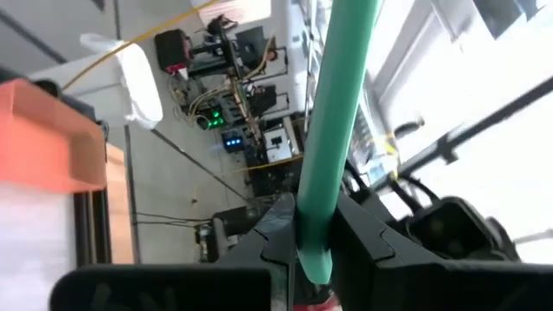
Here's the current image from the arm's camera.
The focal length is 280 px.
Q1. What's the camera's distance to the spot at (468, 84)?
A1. Close to 2.83 m.

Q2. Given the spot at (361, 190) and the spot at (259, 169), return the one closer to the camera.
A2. The spot at (361, 190) is closest.

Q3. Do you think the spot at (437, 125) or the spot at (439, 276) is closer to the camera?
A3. Going with the spot at (439, 276).

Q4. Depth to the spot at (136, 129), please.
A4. It's 2.70 m away.

